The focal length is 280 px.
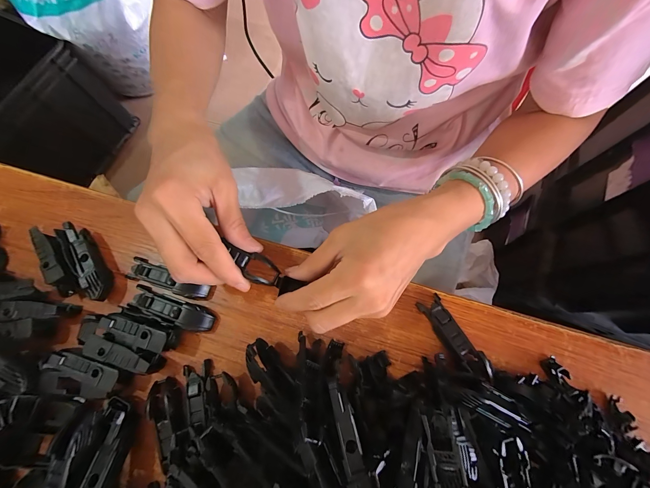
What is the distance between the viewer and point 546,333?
22.1cm

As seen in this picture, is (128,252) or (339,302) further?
(128,252)

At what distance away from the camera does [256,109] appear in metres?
0.417

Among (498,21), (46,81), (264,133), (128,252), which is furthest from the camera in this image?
(46,81)

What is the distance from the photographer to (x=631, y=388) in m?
0.209

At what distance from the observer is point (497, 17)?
0.558 ft

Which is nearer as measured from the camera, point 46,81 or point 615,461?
point 615,461

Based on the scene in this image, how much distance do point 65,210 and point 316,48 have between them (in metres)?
0.273

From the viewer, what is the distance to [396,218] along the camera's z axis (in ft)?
0.620

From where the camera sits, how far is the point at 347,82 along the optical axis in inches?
10.06

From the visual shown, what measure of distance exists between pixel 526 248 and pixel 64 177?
123.2 cm

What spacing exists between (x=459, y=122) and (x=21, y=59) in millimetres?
1467

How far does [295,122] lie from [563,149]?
0.291 meters

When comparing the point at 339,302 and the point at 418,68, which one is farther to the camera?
the point at 418,68

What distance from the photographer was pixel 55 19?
0.676 m

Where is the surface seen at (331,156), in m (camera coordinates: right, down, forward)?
(0.009, -0.113, 0.358)

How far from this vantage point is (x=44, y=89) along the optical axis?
706 mm

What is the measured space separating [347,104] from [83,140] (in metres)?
0.977

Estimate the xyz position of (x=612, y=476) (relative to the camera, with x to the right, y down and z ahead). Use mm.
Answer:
(183, 148, 176)

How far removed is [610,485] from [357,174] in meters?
0.335

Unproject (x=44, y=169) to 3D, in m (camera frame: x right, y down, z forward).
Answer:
(-0.752, -0.199, 0.742)

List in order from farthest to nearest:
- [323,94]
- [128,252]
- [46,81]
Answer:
1. [46,81]
2. [323,94]
3. [128,252]

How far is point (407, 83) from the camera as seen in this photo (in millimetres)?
231
